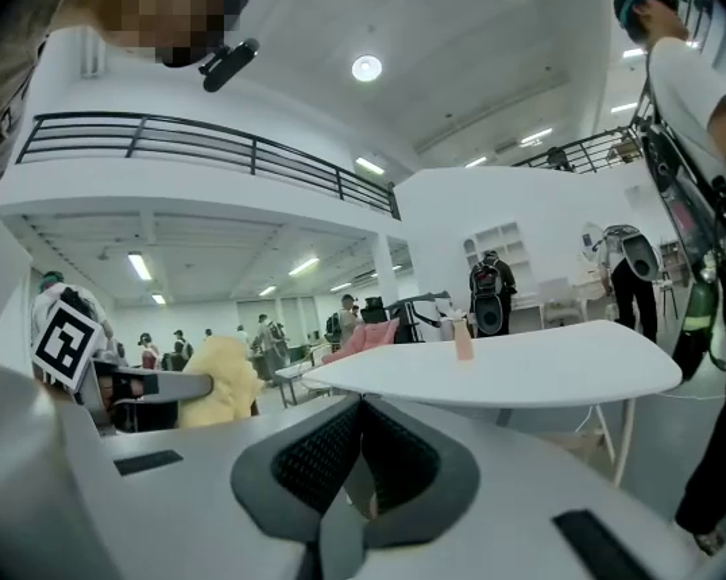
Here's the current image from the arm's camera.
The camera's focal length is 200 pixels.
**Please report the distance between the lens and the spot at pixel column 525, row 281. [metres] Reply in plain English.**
Maybe 2.64 metres.

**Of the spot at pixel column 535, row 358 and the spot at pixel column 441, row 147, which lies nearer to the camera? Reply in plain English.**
The spot at pixel column 535, row 358 is nearer.

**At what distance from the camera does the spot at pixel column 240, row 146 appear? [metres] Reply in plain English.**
2.23 metres.

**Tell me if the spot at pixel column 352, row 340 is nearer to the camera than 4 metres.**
yes

